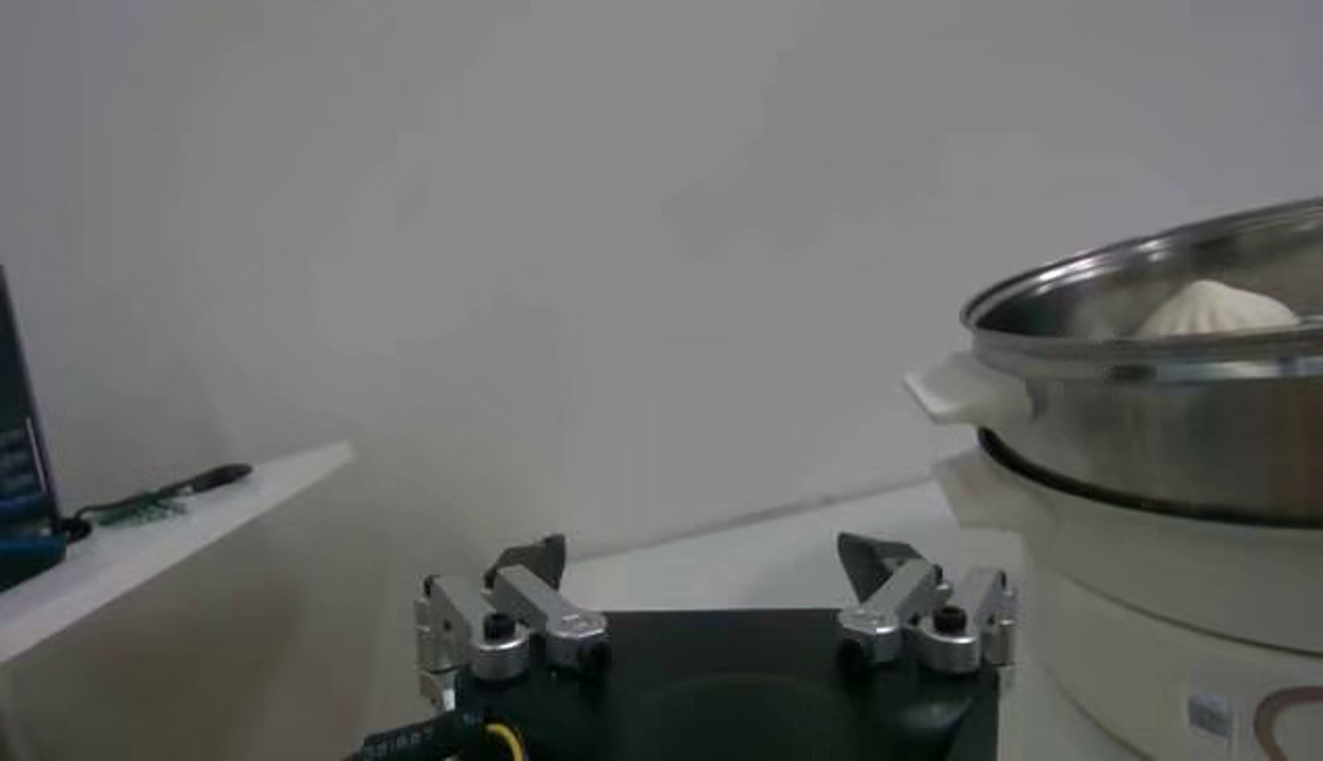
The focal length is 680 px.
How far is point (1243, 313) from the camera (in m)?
0.36
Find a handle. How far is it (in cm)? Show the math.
Location: (962, 391)
Opposite edges: (908, 389), (1026, 389)
Size in pixels = 1026 - 908 = 118 px
True size ≈ 6.1 cm
Depth = focal length × true size / size in pixels = 680 × 6.1 / 118 = 35.2 cm
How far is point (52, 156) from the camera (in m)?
0.69
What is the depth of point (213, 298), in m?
0.72
